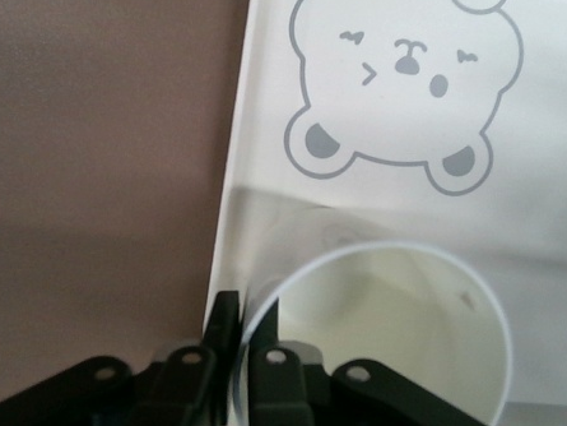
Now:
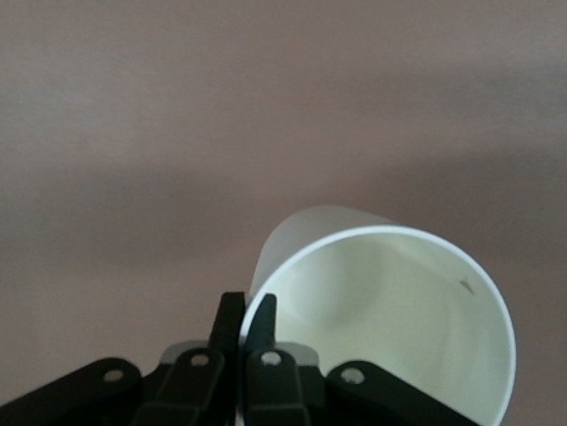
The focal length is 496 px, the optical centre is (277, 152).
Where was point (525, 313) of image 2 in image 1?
[72, 244]
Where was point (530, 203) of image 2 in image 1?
[104, 43]
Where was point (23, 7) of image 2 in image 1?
out of view
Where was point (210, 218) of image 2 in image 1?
out of view
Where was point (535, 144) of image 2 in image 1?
out of view
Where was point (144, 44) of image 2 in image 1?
out of view
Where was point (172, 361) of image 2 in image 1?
on the gripper
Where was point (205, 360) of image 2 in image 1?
on the gripper
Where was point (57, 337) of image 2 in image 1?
out of view
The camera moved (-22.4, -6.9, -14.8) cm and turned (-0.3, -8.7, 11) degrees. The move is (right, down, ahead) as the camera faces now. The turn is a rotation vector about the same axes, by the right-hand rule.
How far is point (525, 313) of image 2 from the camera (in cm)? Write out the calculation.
Same point in image 1: (72, 244)
Lens distortion: small
Corrected for the turn = (72, 244) rotated by (0.3, 8.7, -11) degrees = (175, 266)
Disparity in x = 175 - 525 = -350 px
Pixels from centre = 175 - 277 = -102 px
Depth = (focal length * move right - pixels from centre * move ahead) / disparity = (496 * (-22.4) - (-102) * (-14.8)) / (-350) = (-11110.4 - 1509.6) / (-350) = -12620 / (-350) = 36.1 cm
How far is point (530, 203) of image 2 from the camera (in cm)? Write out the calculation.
Same point in image 1: (104, 43)
Lens distortion: small
Corrected for the turn = (104, 43) rotated by (0.3, 8.7, -11) degrees = (167, 72)
Disparity in x = 167 - 530 = -363 px
Pixels from centre = 167 - 277 = -110 px
Depth = (focal length * move right - pixels from centre * move ahead) / disparity = (496 * (-22.4) - (-110) * (-14.8)) / (-363) = (-11110.4 - 1628) / (-363) = -12738.4 / (-363) = 35.1 cm
